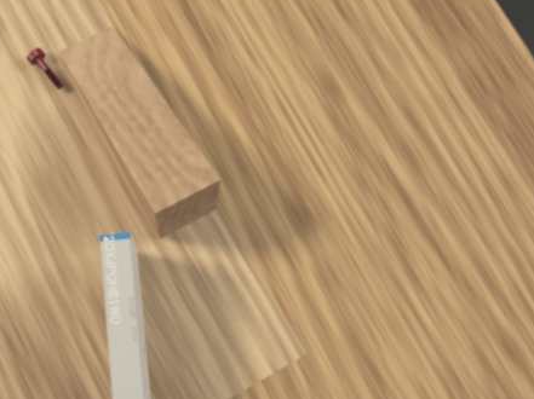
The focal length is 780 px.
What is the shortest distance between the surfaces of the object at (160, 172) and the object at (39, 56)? 0.3 inches
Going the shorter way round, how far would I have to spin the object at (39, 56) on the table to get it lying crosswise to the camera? 50°
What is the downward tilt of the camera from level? 74°
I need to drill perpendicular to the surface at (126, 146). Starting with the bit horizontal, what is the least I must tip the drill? 65°
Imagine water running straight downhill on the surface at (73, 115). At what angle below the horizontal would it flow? 0°
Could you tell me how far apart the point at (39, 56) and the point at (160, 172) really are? 5.4 inches
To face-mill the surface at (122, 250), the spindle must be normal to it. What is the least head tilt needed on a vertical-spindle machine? 0°
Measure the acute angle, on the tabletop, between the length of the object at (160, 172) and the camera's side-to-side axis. 60°
